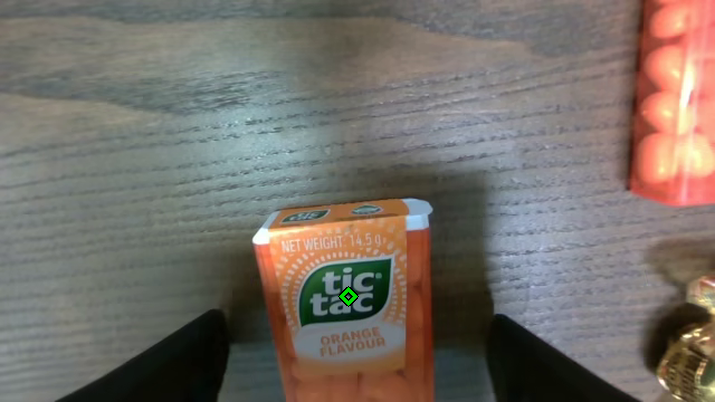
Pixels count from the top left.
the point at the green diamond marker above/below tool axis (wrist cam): 2.1 cm up.
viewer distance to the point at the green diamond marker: 8.0 cm.
